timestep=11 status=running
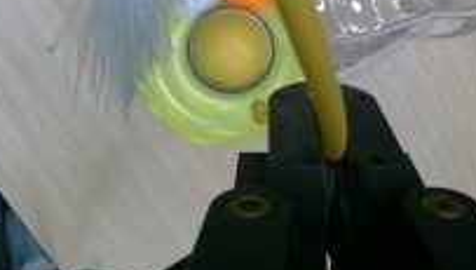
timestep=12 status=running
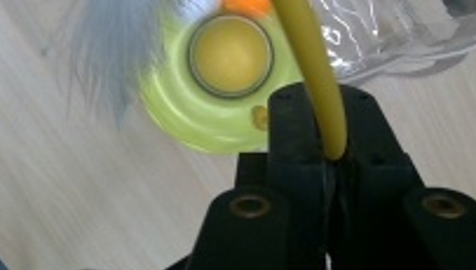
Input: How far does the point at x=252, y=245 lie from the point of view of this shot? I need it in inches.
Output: approximately 2.6 inches
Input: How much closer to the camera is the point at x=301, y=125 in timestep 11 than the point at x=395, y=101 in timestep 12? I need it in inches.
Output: 16.6 inches
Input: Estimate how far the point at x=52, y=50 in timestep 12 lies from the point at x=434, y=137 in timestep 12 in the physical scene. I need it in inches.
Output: approximately 15.2 inches
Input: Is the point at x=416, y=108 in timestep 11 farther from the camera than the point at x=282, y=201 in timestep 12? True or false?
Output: true
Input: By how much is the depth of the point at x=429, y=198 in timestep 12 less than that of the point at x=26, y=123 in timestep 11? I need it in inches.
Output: 15.3 inches
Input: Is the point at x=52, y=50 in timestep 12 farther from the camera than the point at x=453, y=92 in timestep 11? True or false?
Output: false
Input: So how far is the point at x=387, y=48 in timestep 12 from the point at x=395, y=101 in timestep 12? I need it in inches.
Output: approximately 2.2 inches
